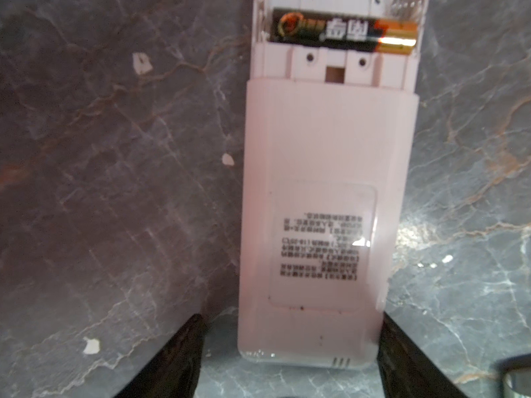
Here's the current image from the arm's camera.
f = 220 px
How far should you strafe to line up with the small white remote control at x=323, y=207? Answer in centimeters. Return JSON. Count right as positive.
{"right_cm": 1.2}
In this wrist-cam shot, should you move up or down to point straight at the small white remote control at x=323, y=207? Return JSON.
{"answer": "up"}
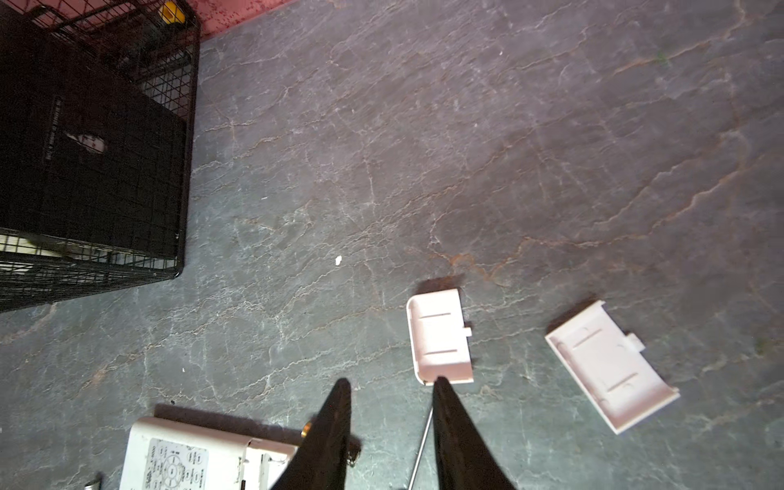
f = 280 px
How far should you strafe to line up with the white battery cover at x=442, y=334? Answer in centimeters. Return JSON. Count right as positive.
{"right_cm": 4.0}
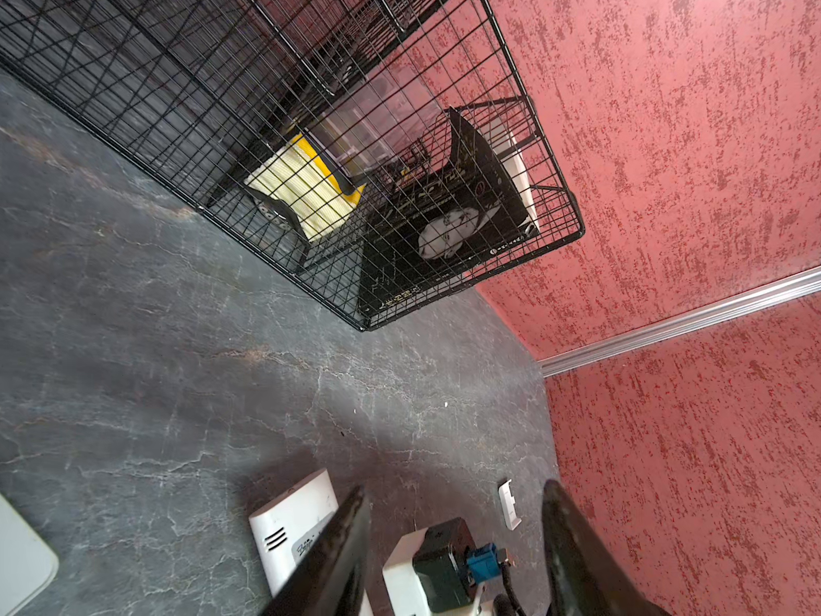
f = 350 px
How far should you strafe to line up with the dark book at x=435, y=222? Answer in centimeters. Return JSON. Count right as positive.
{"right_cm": -1.8}
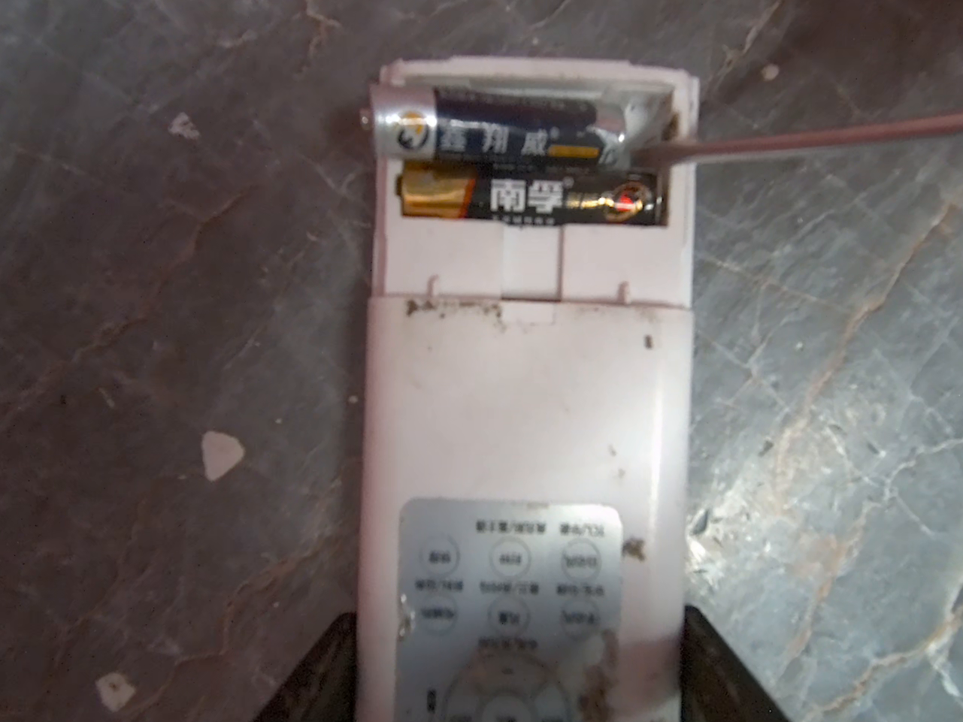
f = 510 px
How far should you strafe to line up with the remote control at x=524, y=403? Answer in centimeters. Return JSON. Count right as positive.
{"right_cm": 0.2}
